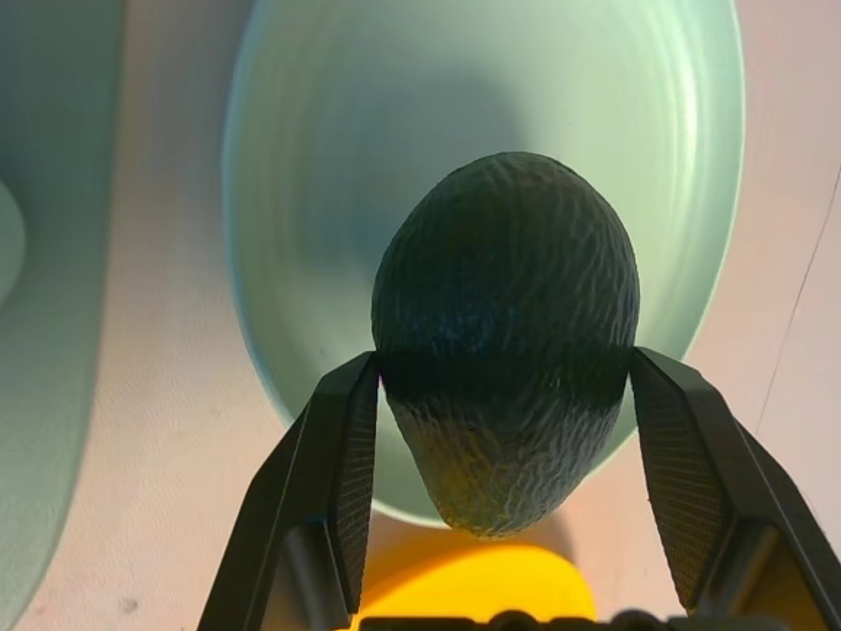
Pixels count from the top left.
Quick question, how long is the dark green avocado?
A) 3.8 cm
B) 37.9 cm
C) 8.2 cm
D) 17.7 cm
C
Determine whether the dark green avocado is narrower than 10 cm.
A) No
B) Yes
B
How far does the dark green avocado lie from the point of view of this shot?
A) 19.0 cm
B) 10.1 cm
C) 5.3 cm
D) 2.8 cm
B
